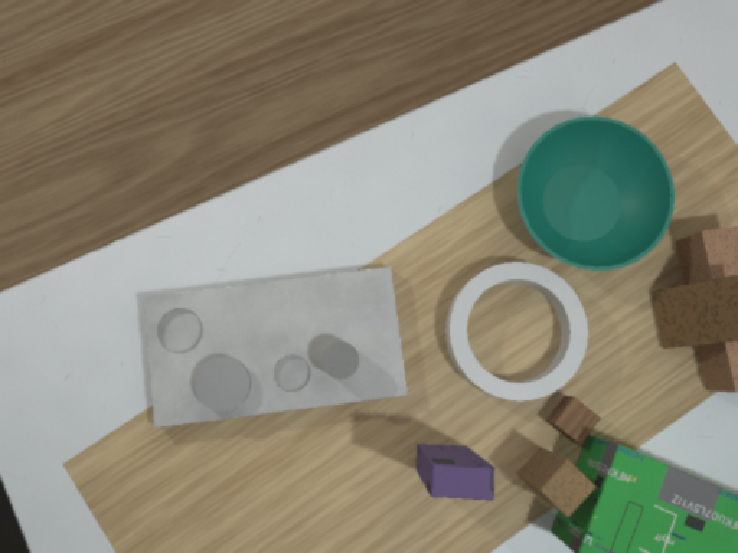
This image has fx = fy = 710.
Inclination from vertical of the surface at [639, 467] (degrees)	90 deg
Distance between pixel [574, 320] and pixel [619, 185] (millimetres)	117 mm
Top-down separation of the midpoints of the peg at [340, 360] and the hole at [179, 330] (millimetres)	121 mm
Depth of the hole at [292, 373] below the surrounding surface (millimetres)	4 mm
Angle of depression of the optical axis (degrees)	83 deg
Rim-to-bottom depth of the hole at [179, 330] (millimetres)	6 mm
